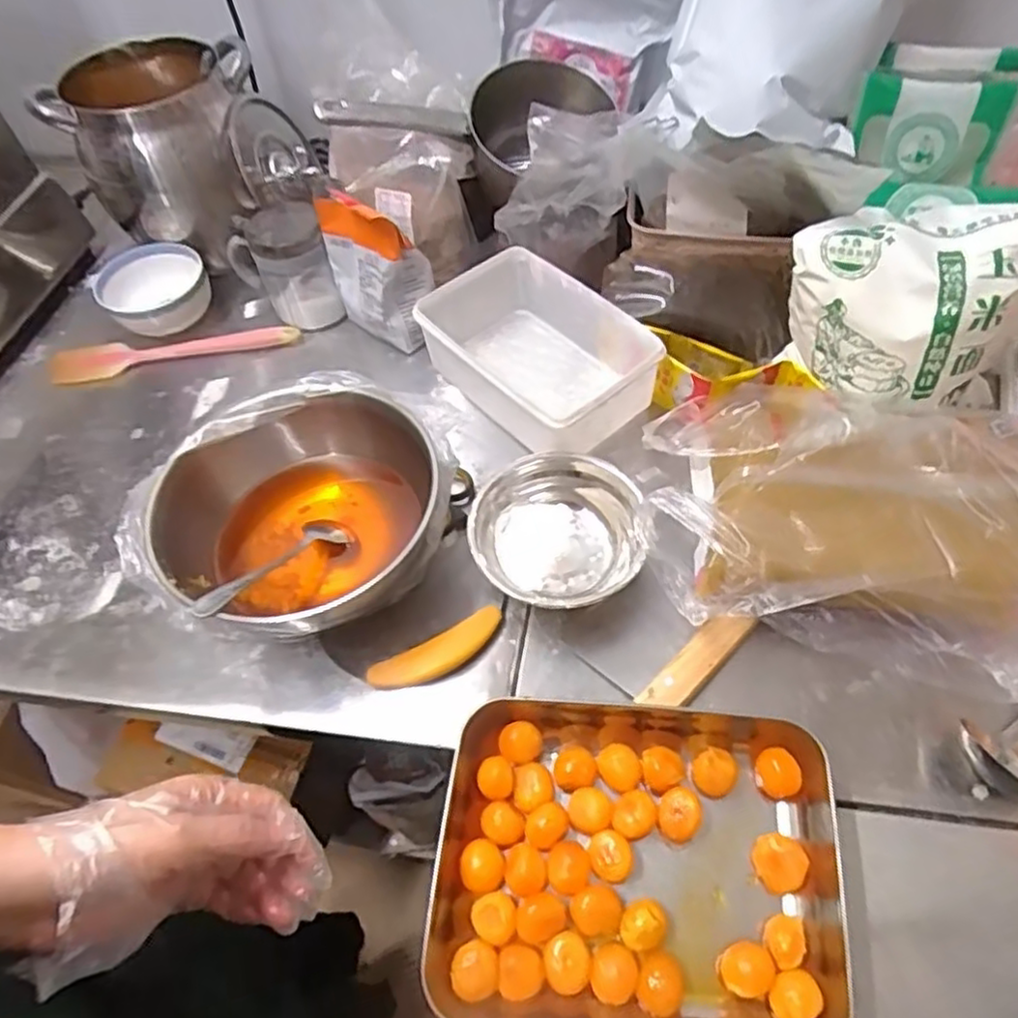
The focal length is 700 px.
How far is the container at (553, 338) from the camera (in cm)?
67.9
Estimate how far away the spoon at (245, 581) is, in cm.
54.5
